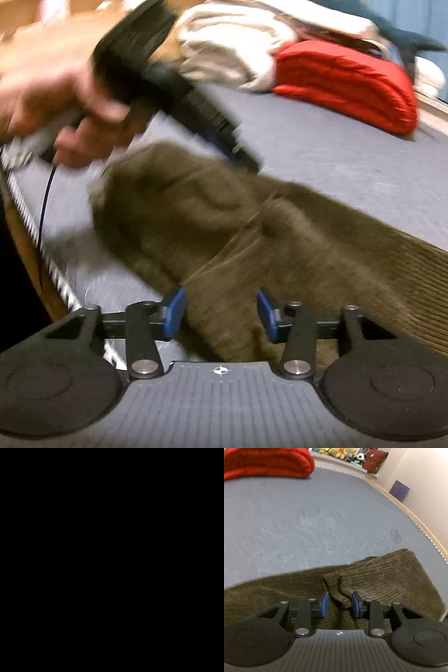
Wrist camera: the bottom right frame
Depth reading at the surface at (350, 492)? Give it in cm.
76.8 cm from the camera.
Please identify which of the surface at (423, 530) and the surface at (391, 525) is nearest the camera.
The surface at (391, 525) is closest.
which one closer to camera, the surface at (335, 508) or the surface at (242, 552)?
The surface at (242, 552) is in front.
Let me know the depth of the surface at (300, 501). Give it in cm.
About 46.6 cm from the camera.
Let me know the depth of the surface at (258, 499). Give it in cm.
About 38.6 cm from the camera.
